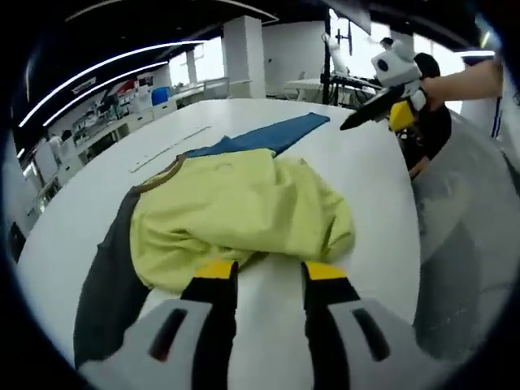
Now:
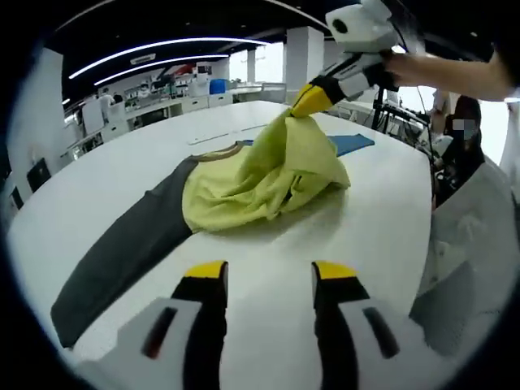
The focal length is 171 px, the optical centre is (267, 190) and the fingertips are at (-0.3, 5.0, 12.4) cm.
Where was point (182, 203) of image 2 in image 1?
[131, 254]
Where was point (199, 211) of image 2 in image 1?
[150, 261]
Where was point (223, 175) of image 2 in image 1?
[169, 204]
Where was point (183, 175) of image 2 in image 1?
[127, 216]
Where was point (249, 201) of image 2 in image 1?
[202, 237]
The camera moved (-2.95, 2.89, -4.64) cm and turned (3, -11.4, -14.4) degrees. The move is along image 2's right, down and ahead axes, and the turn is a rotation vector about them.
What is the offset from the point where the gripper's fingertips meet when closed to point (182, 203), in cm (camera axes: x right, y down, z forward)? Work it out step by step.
Match in image 1: (131, 254)
Lens distortion: too large to triangulate
Depth ≈ 23.5 cm
Right of the camera ≈ -12.8 cm
Down from the camera ≈ 2.0 cm
Offset = (right, down, depth) - fingertips = (-12.8, 2.0, 23.5) - (-0.3, 5.0, 12.4) = (-12.5, -3.0, 11.1) cm
Would closing now pinch that exact spot? no
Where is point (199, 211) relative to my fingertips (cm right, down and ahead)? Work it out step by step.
Match in image 1: (150, 261)
Lens distortion: too large to triangulate
Depth ≈ 21.8 cm
Right of the camera ≈ -9.2 cm
Down from the camera ≈ 2.9 cm
Offset = (right, down, depth) - fingertips = (-9.2, 2.9, 21.8) - (-0.3, 5.0, 12.4) = (-8.9, -2.1, 9.4) cm
Would closing now pinch that exact spot? no
